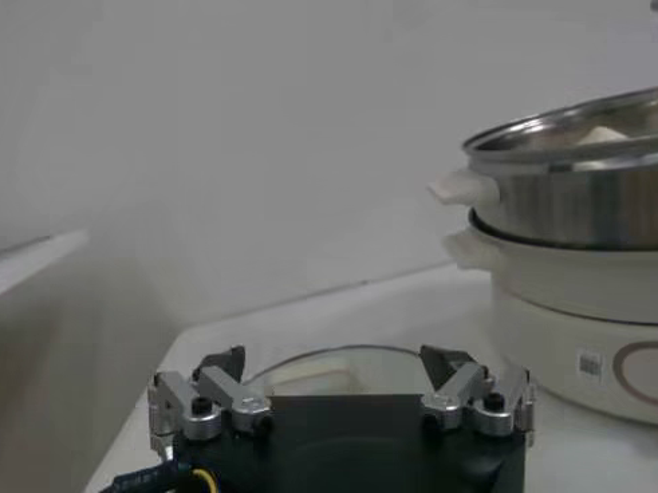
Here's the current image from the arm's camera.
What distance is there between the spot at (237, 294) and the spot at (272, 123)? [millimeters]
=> 287
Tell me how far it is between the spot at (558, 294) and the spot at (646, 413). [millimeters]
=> 99
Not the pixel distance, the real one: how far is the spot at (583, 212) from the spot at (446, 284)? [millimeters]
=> 373
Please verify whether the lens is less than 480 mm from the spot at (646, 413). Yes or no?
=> yes
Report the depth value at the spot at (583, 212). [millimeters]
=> 303
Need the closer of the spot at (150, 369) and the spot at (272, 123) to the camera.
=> spot at (272, 123)
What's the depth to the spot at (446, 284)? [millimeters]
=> 668
